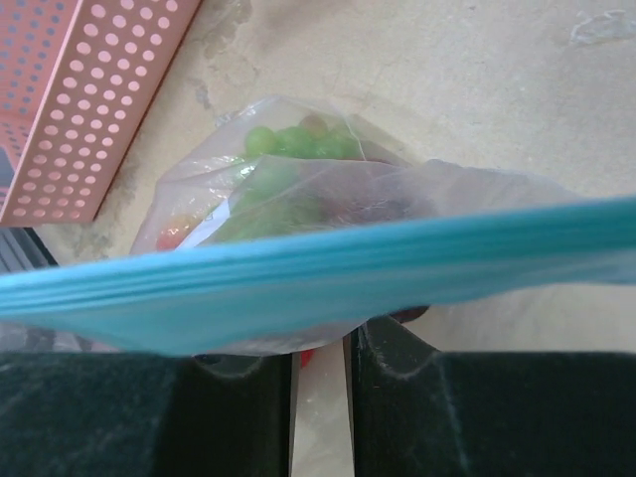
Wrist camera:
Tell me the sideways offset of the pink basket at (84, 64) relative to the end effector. Left by 18.4cm.
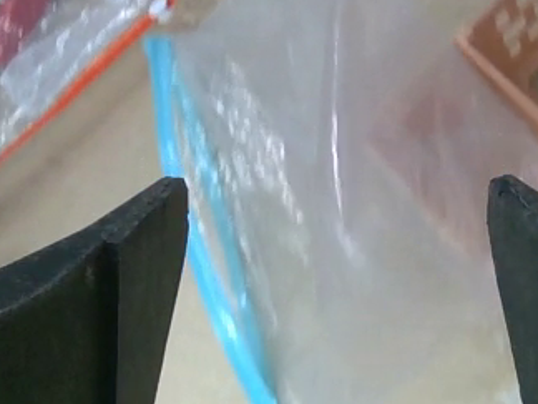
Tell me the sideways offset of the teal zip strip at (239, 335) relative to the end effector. Left by 5.6cm.
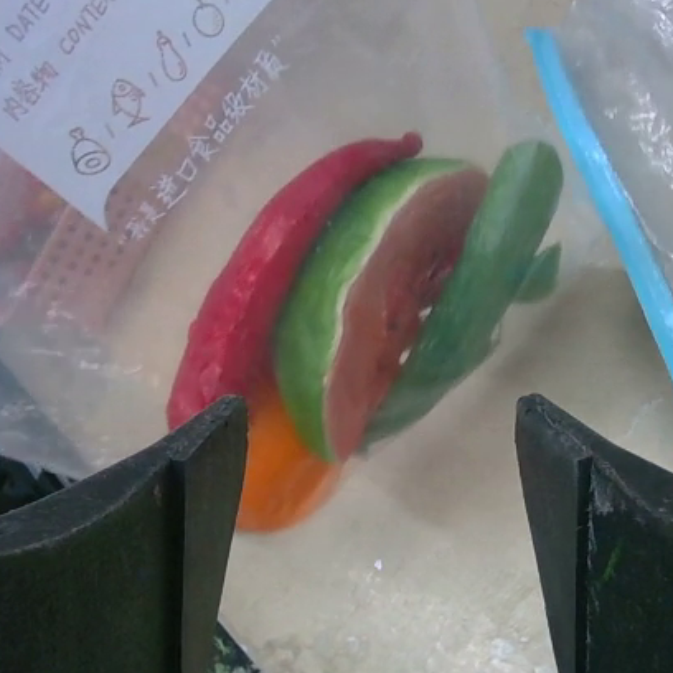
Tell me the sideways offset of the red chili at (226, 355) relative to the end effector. Left by 5.5cm.
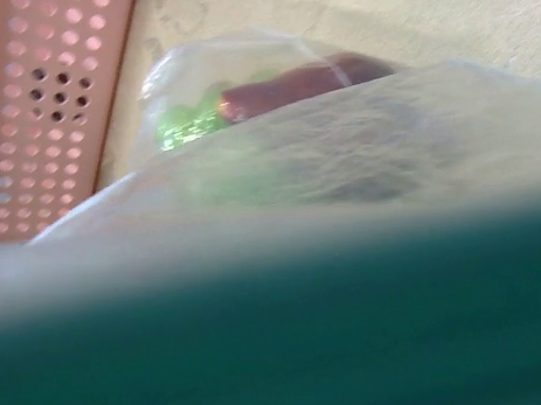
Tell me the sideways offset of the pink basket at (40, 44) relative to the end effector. Left by 17.5cm.
